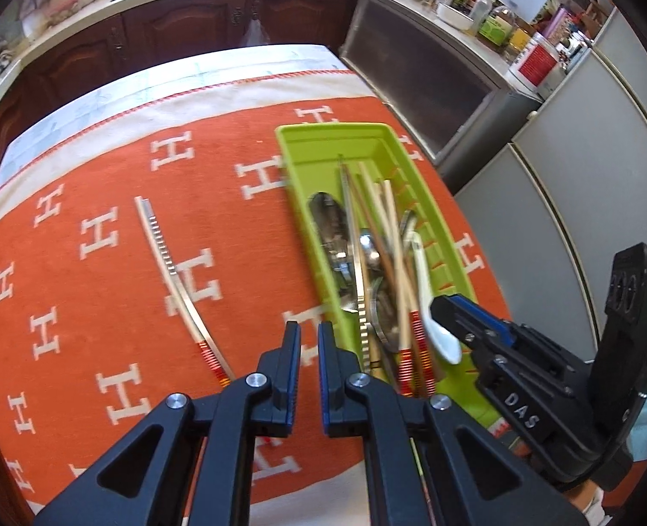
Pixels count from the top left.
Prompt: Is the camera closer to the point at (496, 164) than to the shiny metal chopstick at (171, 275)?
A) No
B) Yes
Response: A

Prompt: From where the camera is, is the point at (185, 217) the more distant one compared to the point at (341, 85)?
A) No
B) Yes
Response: A

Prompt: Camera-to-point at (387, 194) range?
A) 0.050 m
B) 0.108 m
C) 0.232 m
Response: C

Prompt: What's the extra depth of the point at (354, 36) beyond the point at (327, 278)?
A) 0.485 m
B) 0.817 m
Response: A

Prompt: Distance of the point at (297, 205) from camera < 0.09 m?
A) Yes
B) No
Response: B

